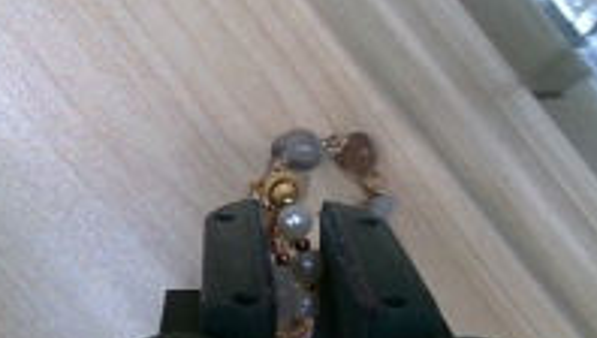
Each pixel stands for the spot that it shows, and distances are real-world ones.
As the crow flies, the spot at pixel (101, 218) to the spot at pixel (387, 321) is 0.10 meters.
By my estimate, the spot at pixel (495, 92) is 0.16 meters from the camera.
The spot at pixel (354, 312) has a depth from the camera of 0.08 meters.
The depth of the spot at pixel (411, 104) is 0.16 meters.
